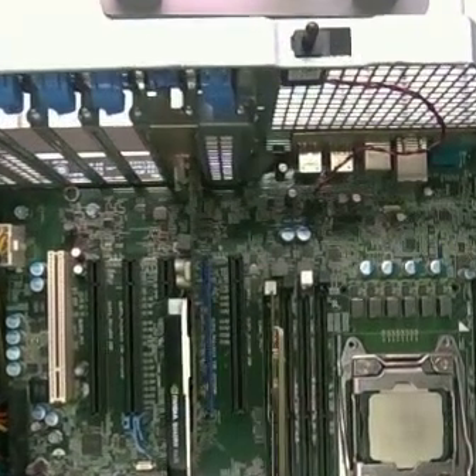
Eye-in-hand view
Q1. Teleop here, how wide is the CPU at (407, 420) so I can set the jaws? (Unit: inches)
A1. I'd estimate 1.8 inches.

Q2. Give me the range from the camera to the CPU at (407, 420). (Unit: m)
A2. Roughly 0.323 meters from the viewpoint.

